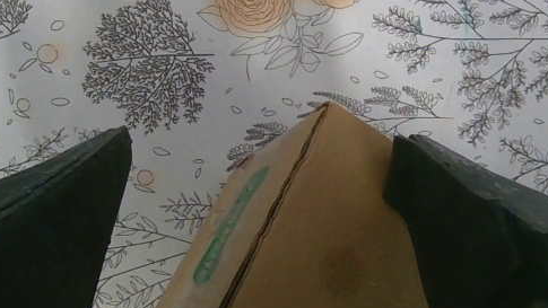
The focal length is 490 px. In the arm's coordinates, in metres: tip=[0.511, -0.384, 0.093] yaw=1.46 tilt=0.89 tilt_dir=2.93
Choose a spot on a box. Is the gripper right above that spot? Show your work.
Box: at (295, 280)
Where the gripper would land: (240, 125)
Gap right in the picture ≈ 0.005 m
Gap up in the picture ≈ -0.029 m
Picture right, in the arm's axes = (cos(yaw), sin(yaw)) = (cos(1.46), sin(1.46)) = (0.111, 0.994)
Picture up, in the arm's axes = (-sin(yaw), cos(yaw)) = (-0.994, 0.111)
Move = gap right · picture right + gap up · picture up = 0.005 · (0.111, 0.994) + (-0.029) · (-0.994, 0.111) = (0.029, 0.002) m
Target = tip + move = (0.511, -0.384) + (0.029, 0.002) = (0.540, -0.382) m
Distance to move = √(0.029² + 0.002²) = 0.029 m
Lined up (within 0.02 m)? 0.029 ≥ 0.02, so no
